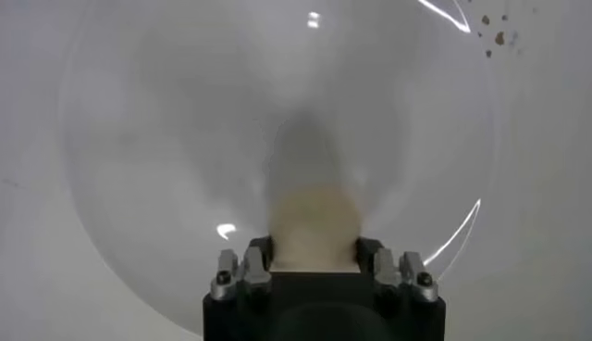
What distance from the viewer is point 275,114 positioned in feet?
0.779

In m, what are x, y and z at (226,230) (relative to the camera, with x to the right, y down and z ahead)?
(-0.057, 0.045, 0.236)

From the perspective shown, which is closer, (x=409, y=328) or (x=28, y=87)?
(x=409, y=328)

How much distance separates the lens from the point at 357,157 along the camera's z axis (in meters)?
0.245

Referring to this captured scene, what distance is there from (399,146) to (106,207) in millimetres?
229

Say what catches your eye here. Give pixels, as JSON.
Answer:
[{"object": "bun", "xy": [313, 227]}]

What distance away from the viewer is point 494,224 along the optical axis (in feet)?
0.865

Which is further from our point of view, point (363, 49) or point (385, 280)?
point (363, 49)

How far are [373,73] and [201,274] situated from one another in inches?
8.23

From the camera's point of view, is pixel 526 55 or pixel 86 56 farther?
pixel 526 55

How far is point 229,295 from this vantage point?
0.142 meters

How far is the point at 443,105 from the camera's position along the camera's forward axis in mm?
251

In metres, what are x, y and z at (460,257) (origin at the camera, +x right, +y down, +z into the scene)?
(0.139, 0.074, 0.261)

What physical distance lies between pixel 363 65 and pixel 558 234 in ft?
0.764

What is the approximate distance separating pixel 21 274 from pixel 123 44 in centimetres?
18.3

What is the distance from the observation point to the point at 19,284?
220 mm

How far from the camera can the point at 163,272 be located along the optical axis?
22.7 centimetres

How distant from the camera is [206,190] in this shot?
0.767 ft
